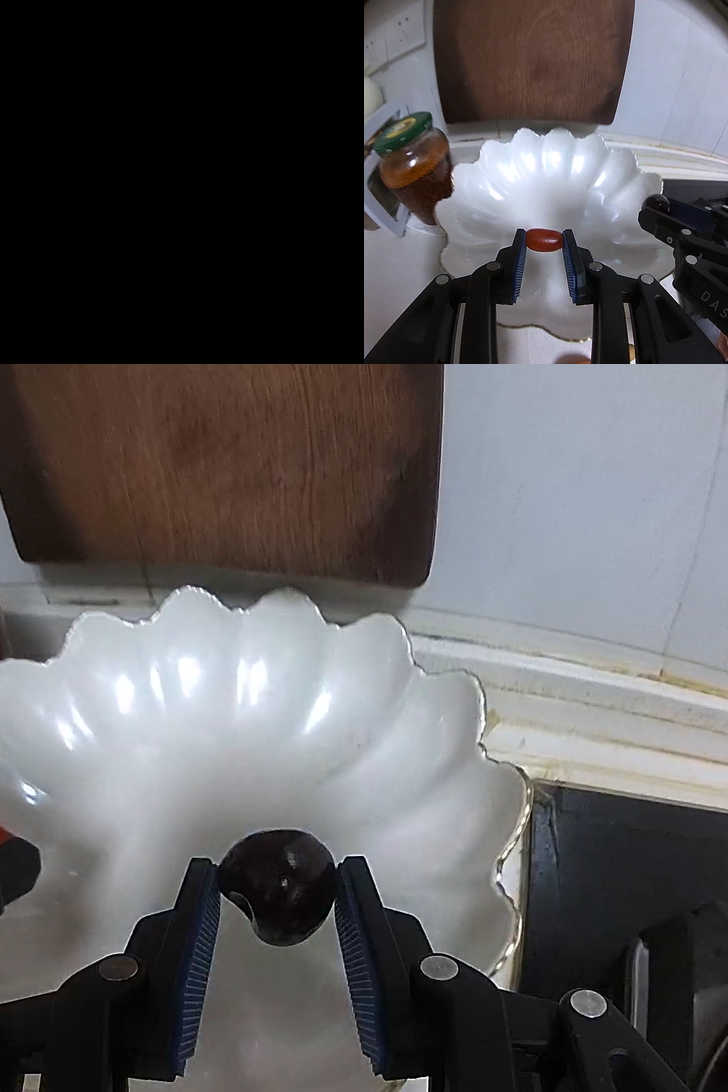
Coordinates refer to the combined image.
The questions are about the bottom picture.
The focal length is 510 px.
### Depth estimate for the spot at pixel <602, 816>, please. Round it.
~0.26 m

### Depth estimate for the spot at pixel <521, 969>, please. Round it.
~0.20 m

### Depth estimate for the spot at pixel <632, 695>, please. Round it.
~0.29 m

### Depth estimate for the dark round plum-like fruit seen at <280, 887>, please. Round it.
~0.11 m

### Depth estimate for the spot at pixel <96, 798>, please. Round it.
~0.25 m

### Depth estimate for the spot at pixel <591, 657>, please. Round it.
~0.29 m

